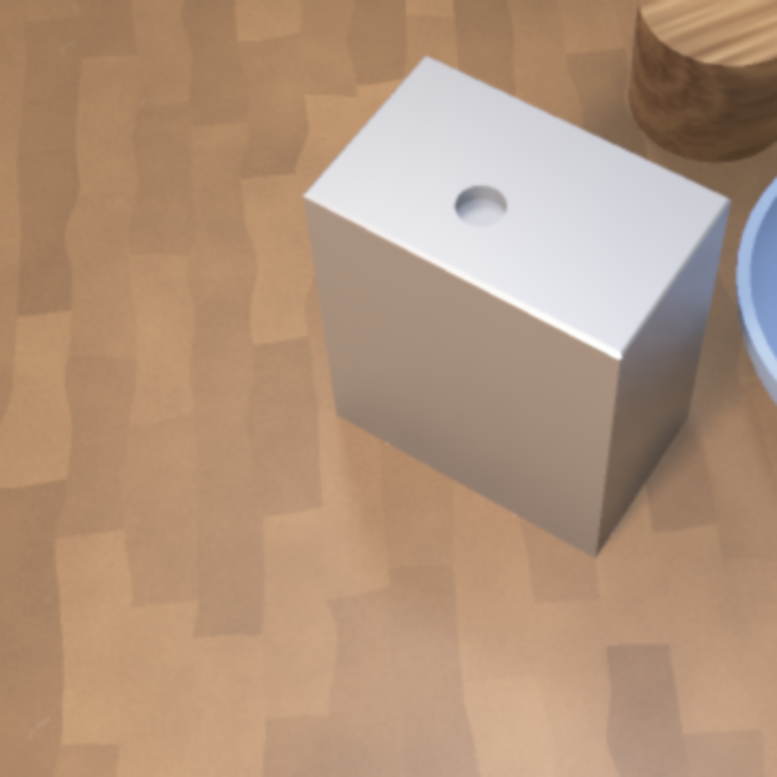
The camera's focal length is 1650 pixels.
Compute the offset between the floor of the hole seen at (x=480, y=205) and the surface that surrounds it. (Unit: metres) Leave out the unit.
0.004
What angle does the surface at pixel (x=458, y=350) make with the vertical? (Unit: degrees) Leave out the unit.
0
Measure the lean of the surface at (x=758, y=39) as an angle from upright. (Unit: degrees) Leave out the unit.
90
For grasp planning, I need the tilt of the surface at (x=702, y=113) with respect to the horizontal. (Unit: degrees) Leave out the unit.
90
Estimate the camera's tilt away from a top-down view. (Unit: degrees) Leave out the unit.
32
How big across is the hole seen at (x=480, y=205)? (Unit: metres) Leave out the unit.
0.009
